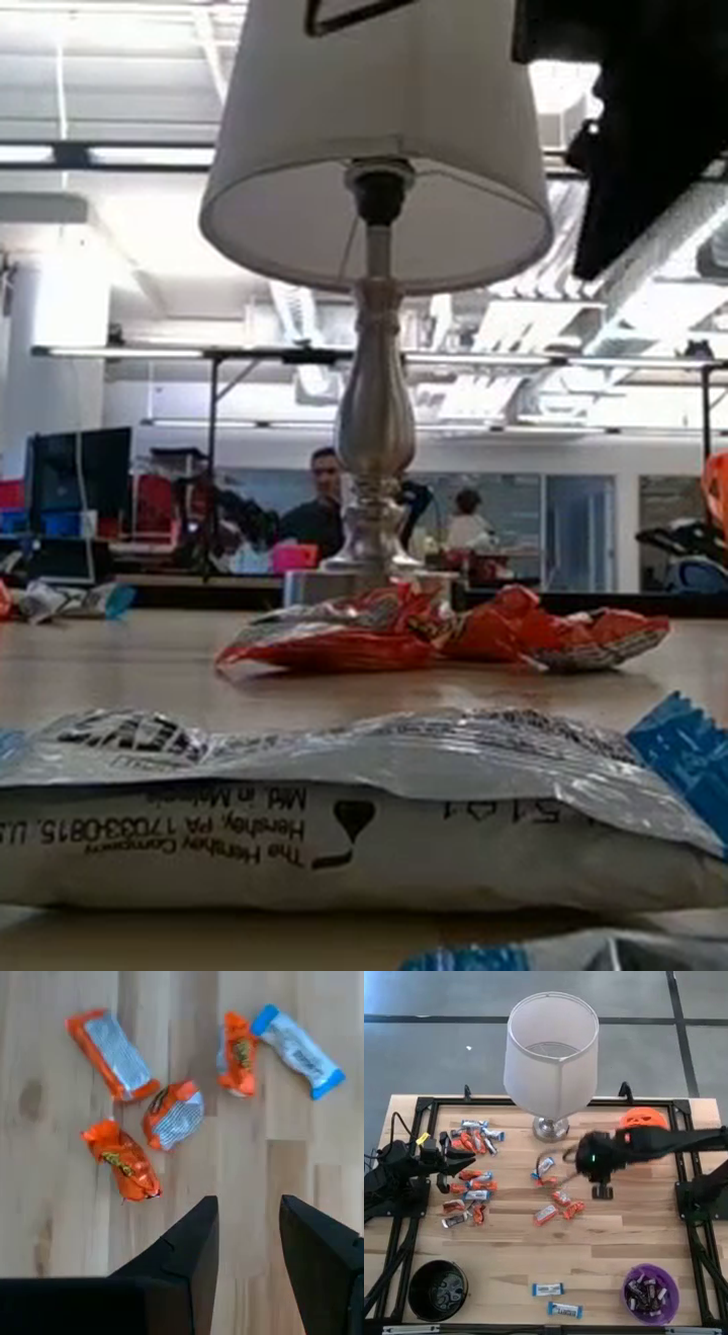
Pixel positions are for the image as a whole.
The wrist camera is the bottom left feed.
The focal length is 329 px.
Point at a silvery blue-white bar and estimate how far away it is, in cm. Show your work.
Location: (297, 1055)
Edges: (260, 1011), (331, 1089)
Apparent size = √((331 − 260)² + (1089 − 1011)²) = 105 px
Real size ≈ 9.4 cm
Distance = focal length × real size / apparent size = 329 × 9.4 / 105 = 29.5 cm
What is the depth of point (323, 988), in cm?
30.8
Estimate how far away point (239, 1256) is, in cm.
28.1
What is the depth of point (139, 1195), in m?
0.254
